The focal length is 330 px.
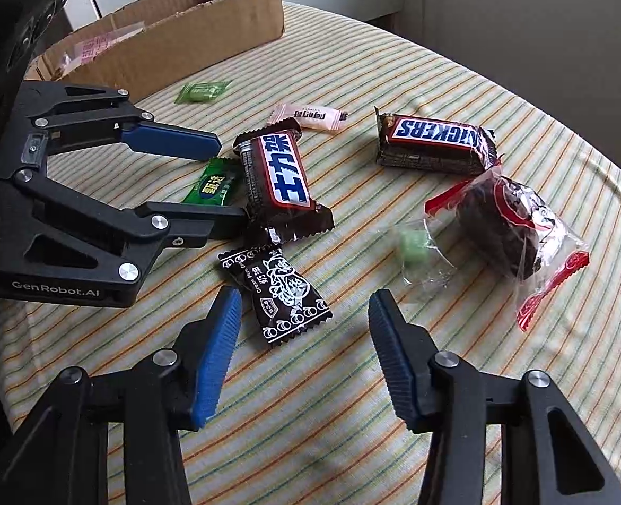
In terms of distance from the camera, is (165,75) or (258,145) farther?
(165,75)

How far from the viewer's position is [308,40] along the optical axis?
263 mm

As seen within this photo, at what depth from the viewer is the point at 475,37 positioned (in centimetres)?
48.6

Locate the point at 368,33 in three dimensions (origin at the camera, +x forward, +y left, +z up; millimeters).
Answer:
(259, -58, 207)

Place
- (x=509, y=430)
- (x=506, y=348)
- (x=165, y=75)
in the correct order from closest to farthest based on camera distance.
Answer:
(x=509, y=430) → (x=506, y=348) → (x=165, y=75)

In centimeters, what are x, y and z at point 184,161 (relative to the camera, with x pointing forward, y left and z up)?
(18.9, 7.9, 5.6)

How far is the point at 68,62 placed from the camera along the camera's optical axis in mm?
217

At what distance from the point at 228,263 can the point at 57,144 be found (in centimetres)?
10.9

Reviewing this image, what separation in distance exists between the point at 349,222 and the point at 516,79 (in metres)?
0.589

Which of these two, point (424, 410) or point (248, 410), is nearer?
point (424, 410)

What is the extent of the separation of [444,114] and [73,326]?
257 mm

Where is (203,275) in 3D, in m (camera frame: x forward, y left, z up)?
(0.147, 0.049, -0.011)

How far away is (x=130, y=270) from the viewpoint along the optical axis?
0.101 metres

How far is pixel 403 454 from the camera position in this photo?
0.338 feet

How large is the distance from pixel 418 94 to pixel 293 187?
13.0 cm

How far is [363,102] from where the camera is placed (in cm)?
20.4

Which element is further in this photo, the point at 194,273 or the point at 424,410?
the point at 194,273

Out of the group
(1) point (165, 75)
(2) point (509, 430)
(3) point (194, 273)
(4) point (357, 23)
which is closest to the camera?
(2) point (509, 430)

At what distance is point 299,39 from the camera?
0.267 meters

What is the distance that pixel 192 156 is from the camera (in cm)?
17.9

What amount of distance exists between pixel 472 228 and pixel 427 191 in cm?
3.8

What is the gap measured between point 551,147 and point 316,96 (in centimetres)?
17.2

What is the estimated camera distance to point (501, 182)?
12.0 cm
